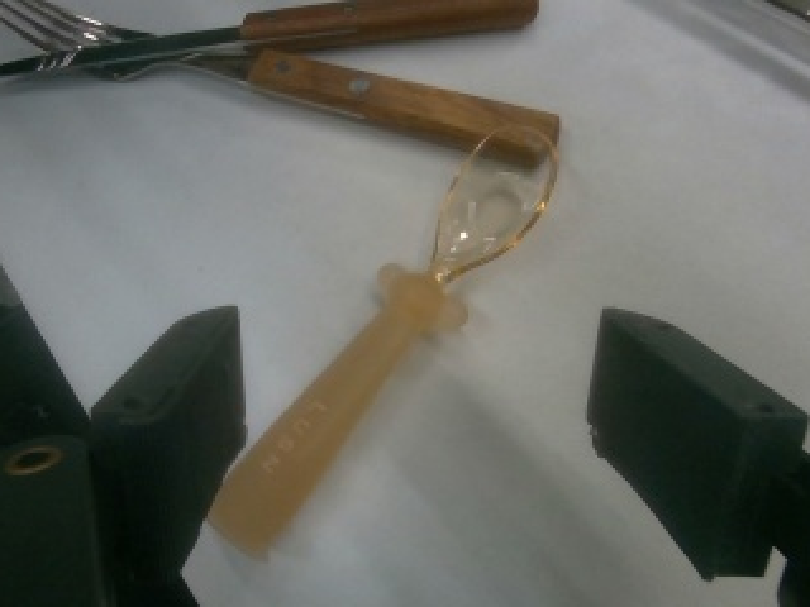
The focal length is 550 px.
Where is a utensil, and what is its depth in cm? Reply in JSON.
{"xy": [499, 190], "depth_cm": 16.1}
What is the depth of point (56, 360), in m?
0.160
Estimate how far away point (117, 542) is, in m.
0.065
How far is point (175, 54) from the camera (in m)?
0.189
